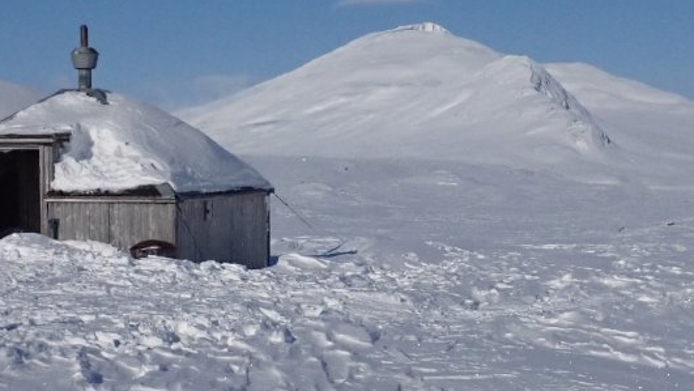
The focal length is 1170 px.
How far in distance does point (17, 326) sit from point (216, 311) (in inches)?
85.9

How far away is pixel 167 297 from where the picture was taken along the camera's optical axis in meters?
12.2

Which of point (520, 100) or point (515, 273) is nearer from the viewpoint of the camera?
point (515, 273)

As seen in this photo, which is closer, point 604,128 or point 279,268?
point 279,268

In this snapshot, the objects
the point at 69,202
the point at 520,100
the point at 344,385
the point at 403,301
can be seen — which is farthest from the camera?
the point at 520,100

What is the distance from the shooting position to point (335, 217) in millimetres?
34718

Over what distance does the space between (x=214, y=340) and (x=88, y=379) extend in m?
1.97

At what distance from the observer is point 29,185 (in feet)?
64.9

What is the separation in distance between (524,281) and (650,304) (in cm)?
236

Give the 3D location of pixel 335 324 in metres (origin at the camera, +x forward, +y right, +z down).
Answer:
(11.18, -0.11, 1.24)

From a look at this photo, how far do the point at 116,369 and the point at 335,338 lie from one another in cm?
266

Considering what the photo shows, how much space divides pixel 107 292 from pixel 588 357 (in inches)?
198

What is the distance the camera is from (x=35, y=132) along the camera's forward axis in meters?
16.4

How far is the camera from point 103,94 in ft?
59.9

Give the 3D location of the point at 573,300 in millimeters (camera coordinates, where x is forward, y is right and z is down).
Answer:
(14756, 2868, 1326)

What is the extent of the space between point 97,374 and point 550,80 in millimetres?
72113

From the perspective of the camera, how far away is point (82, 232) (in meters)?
15.9

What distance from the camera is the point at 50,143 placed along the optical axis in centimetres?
1626

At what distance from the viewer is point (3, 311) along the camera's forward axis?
10.4m

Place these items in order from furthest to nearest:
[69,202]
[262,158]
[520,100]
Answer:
[520,100] → [262,158] → [69,202]

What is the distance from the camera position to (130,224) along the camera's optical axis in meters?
15.8

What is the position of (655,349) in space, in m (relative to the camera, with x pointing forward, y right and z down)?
(11.17, 2.97, 1.48)
